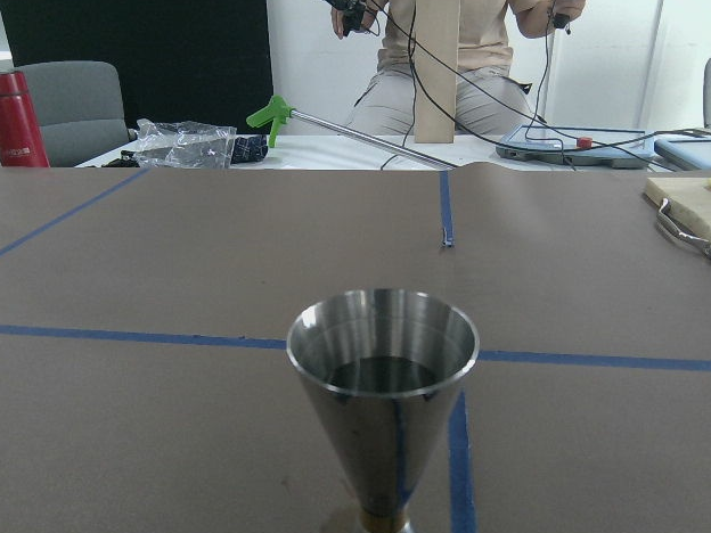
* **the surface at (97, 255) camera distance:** 0.473 meters.
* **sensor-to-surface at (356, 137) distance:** 1.083 meters.
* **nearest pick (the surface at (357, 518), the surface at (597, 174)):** The surface at (357, 518).
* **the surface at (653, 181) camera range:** 0.556 meters.
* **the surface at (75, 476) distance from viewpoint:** 0.244 meters.
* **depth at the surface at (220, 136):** 1.007 meters.
